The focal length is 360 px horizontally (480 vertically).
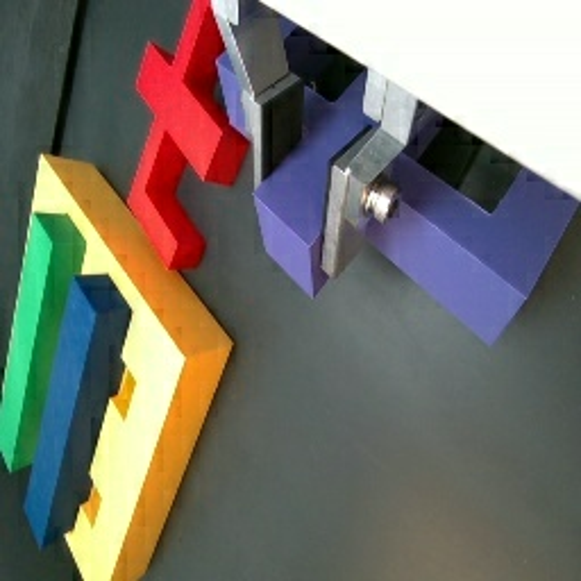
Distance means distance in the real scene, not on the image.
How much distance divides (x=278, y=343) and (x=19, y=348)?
24.2cm

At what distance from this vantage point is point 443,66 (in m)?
0.065

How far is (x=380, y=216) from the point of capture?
124 mm

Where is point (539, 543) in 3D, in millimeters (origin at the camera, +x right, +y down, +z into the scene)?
(131, 97, 181)

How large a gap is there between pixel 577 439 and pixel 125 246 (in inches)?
12.30

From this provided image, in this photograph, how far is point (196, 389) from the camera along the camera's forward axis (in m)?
0.269

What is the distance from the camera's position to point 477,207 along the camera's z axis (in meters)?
0.139

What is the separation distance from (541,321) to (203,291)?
0.234 meters

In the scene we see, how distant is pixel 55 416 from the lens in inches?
11.32

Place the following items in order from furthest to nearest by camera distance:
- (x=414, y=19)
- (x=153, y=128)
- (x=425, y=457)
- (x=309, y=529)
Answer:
(x=153, y=128)
(x=309, y=529)
(x=425, y=457)
(x=414, y=19)

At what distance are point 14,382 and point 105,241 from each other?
0.148 m

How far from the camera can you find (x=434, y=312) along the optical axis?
0.666 ft

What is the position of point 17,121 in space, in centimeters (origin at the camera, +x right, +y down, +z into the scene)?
(-29.8, -14.4, 39.4)

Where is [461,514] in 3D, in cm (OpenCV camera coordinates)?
(10.2, 9.5, 20.1)

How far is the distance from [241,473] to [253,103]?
0.741 feet

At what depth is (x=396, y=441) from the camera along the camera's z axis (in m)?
0.219

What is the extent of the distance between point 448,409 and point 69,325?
10.51 inches

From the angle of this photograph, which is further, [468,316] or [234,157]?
[234,157]

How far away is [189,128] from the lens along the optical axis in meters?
0.258

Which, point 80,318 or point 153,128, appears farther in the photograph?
point 153,128

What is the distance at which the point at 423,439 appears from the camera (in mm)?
210

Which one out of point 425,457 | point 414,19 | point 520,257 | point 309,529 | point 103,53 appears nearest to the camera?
point 414,19
